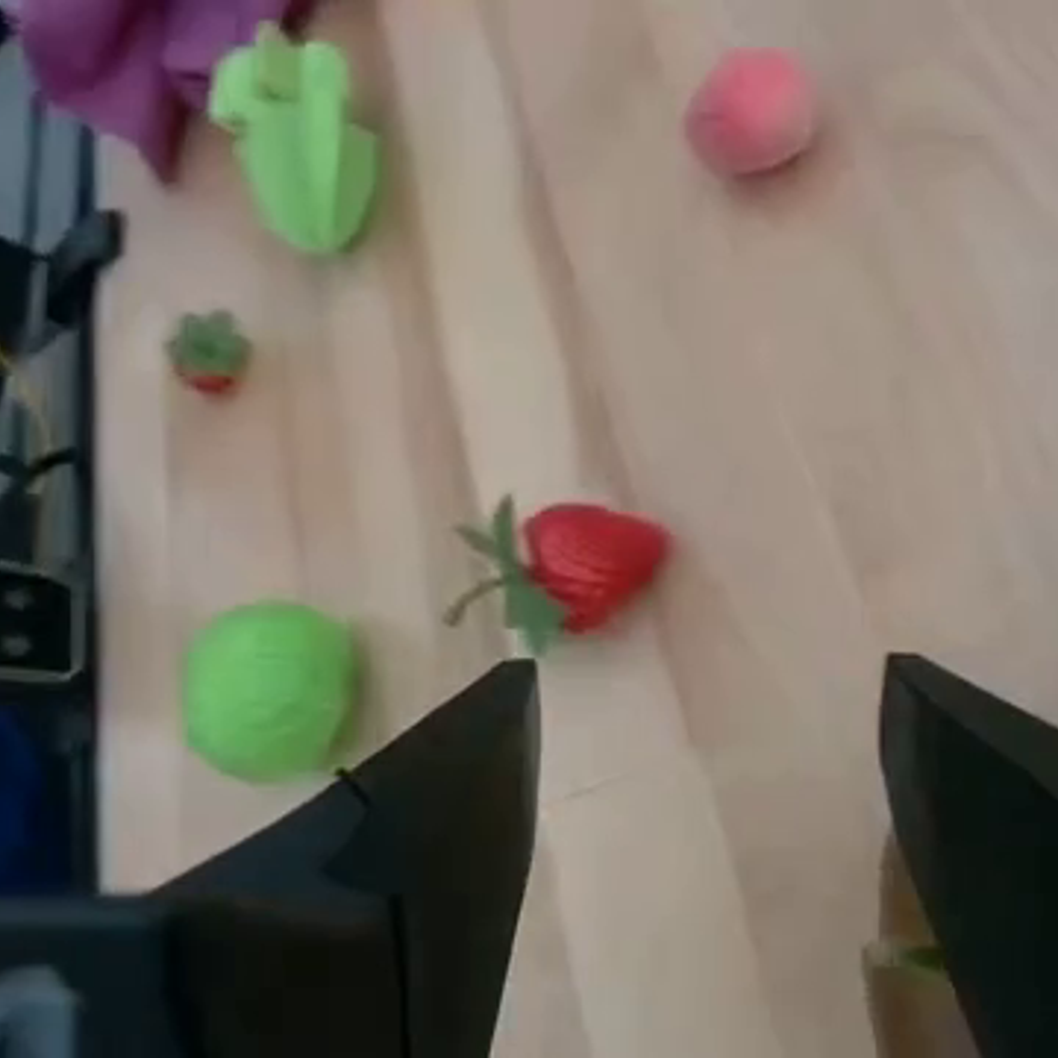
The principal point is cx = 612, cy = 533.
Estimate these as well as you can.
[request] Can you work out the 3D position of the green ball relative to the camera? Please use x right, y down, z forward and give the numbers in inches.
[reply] (-3.6, 1.5, 9.9)
